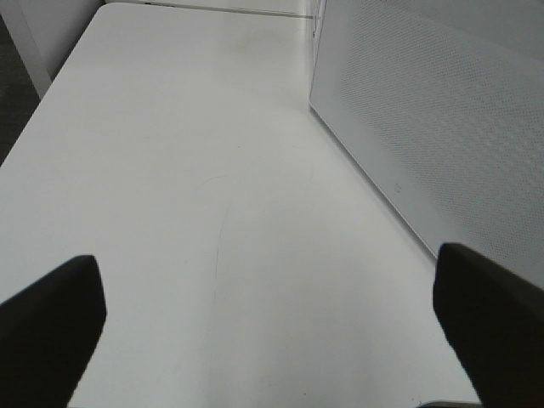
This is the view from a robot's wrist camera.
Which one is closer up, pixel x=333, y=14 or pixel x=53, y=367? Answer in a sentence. Of pixel x=333, y=14 and pixel x=53, y=367, the one in front from the camera's view is pixel x=53, y=367.
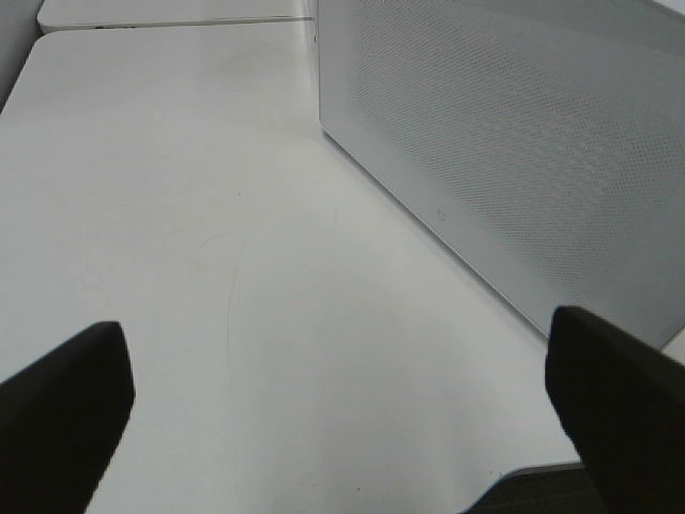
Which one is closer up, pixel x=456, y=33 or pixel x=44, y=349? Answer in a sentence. Of pixel x=456, y=33 and pixel x=44, y=349, the one in front from the camera's view is pixel x=456, y=33.
